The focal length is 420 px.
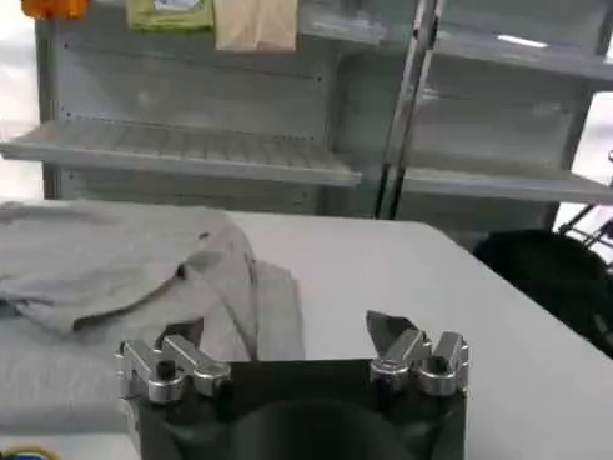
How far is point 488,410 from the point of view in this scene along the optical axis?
274 millimetres

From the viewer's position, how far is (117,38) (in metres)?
1.21

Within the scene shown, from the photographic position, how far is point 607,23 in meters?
1.56

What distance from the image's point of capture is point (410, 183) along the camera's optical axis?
1178 mm

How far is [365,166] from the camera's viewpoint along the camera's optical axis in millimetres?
1168

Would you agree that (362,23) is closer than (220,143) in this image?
Yes

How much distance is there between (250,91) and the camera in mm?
1351

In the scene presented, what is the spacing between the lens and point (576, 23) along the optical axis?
153.8 cm

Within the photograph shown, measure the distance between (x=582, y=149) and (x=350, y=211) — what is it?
111.3cm

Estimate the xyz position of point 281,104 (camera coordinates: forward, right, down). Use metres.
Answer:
(1.389, -0.086, -0.419)

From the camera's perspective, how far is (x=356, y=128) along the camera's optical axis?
49.33 inches

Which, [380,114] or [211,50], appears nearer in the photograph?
[380,114]

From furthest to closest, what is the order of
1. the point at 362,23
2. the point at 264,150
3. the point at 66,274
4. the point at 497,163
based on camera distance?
the point at 497,163 → the point at 264,150 → the point at 362,23 → the point at 66,274

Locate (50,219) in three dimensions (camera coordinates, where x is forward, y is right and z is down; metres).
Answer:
(0.436, -0.283, -0.012)

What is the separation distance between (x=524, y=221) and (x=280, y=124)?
1099 millimetres

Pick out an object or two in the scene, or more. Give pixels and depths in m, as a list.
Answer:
- shirt (61,269): 0.345 m

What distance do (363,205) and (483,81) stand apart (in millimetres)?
756

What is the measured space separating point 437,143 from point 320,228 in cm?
117.7
